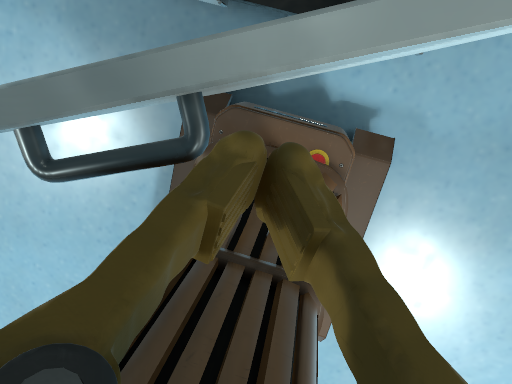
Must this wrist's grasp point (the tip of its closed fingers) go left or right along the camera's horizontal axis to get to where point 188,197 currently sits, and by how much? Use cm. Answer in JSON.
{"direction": "left", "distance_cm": 1.9}

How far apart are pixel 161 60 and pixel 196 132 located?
5.5 centimetres

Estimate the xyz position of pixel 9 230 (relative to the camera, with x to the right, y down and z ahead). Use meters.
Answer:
(-0.763, 0.119, 1.164)

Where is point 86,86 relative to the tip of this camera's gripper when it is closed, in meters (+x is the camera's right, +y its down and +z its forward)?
(-0.069, -0.034, 0.014)

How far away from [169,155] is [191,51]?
0.07m

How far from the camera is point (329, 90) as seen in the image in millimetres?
890

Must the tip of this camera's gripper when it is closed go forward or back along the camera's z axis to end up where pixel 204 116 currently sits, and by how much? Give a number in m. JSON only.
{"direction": "forward", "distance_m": 0.059}

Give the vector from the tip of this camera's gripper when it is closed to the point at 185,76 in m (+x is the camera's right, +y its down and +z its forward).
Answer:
(-0.028, -0.036, 0.007)

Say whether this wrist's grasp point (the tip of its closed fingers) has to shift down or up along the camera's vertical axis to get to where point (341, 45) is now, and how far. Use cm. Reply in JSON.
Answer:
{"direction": "up", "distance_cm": 4.3}

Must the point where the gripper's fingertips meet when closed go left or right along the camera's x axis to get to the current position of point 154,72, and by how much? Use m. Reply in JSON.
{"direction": "left", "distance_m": 0.040}

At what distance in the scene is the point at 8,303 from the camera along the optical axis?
125.3cm

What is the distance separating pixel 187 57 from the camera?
0.460ft

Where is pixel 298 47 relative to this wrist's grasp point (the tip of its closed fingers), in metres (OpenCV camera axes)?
(0.013, -0.043, -0.003)

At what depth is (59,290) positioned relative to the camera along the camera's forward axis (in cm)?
120.1

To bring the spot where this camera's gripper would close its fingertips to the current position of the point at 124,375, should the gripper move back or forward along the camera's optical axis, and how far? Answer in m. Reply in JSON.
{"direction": "forward", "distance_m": 0.158}

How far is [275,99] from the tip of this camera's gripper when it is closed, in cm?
81.2

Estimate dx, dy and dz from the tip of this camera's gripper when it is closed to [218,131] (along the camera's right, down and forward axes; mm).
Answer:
(-78, -115, 626)

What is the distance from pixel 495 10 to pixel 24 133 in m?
0.23

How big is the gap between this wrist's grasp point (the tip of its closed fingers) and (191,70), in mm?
46

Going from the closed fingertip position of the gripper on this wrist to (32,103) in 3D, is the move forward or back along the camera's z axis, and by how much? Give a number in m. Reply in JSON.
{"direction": "forward", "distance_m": 0.020}
